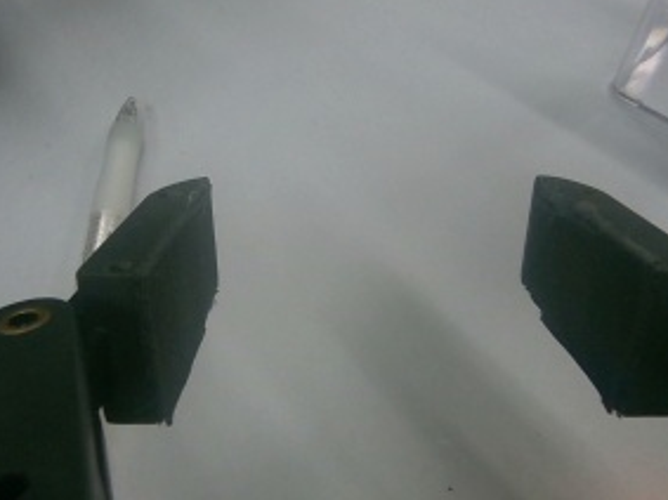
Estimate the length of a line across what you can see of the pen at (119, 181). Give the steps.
Actual size ≈ 1.3 cm
Opposite edges: (100, 177), (137, 185)
Size in the image = sqrt((137 - 100)^2 + (185 - 177)^2) = 38 px
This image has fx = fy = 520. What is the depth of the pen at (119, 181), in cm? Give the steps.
Depth = focal length * actual size / size in the image = 520 * 1.3 / 38 = 17.8 cm
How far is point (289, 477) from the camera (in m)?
0.123
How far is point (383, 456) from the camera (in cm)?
12.4
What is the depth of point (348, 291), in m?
0.148
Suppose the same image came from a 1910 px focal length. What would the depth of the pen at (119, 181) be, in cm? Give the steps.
Depth = focal length * actual size / size in the image = 1910 * 1.3 / 38 = 65.3 cm
